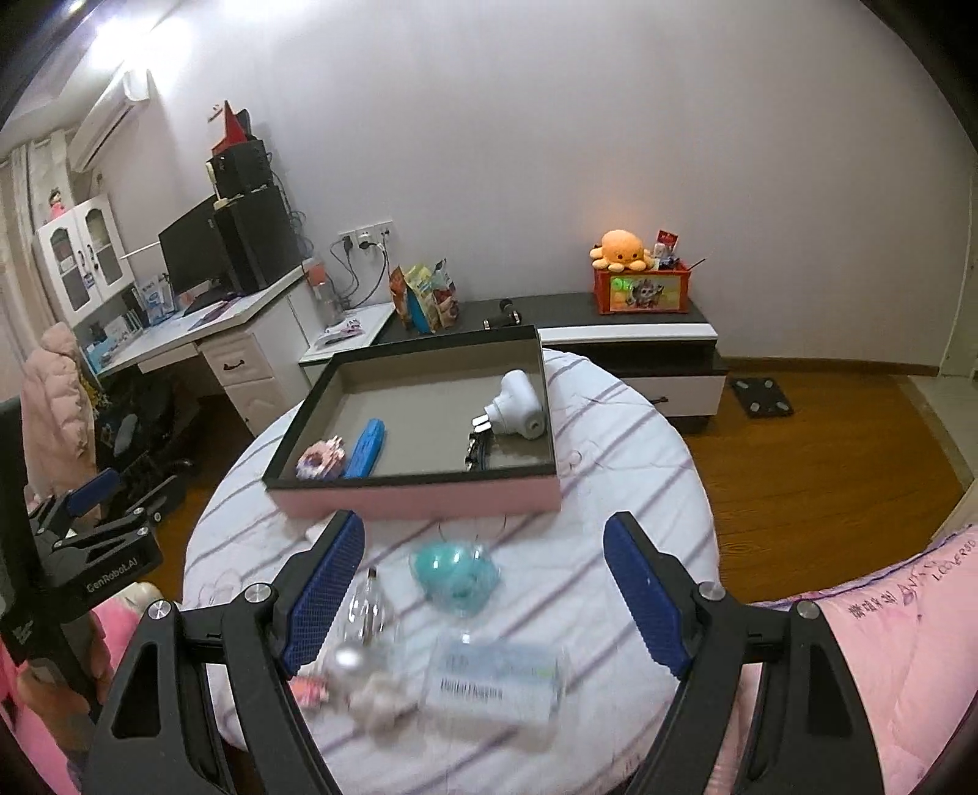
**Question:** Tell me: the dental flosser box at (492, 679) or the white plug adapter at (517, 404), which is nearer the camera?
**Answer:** The closer one is the dental flosser box.

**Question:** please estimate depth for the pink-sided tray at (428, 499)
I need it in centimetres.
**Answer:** The depth is 31.5 cm.

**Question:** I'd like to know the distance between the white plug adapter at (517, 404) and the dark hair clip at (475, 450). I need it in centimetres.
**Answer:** Around 6.0 cm.

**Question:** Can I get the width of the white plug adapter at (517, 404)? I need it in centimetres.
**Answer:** Close to 5.3 cm.

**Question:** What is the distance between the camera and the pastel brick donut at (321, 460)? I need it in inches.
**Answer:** 15.3 in.

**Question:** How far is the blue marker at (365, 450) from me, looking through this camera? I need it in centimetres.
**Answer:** It's about 39.2 cm away.

